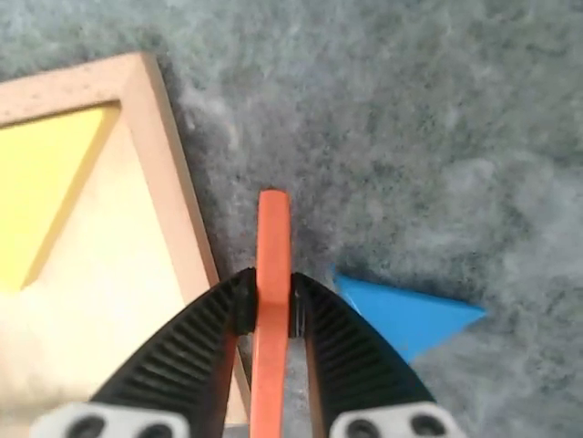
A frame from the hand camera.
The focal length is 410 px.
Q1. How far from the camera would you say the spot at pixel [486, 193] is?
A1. Around 0.12 meters.

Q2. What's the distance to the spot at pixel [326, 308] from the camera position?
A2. Looks like 0.11 meters.

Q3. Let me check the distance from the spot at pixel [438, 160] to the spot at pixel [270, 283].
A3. 0.06 meters

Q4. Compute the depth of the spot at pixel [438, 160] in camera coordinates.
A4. Depth: 0.12 meters.

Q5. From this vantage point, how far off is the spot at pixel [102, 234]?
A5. Around 0.13 meters.

